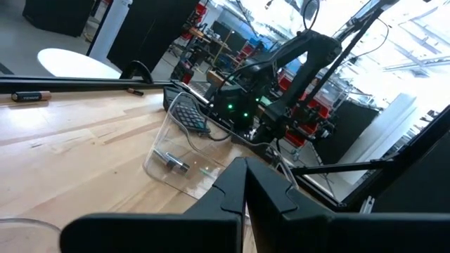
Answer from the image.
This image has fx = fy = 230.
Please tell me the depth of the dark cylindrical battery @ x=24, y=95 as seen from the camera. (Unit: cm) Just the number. 33.0
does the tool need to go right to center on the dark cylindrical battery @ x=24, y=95 No
